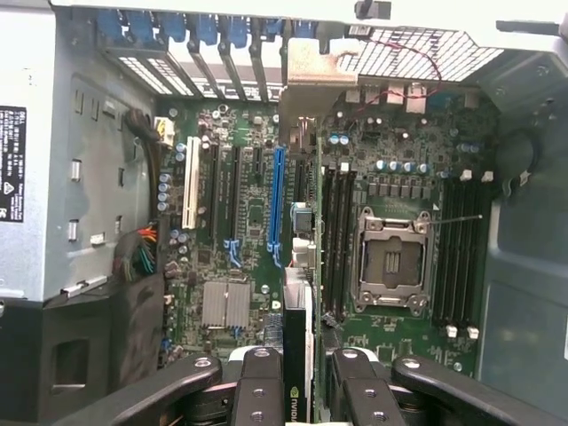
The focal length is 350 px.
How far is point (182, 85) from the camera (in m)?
0.298
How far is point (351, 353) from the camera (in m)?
0.110
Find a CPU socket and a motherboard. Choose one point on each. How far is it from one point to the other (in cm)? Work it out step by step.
CPU socket: pixel (391, 271), depth ~ 33.7 cm
Motherboard: pixel (401, 179), depth ~ 33.4 cm
Difference across the image ~ 8.8 cm
Depth difference = 33.7 - 33.4 = 0.3 cm
Total distance = sqrt(difference across the image**2 + depth difference**2) = sqrt(8.8**2 + 0.3**2) = 8.8 cm
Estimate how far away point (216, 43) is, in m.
0.223
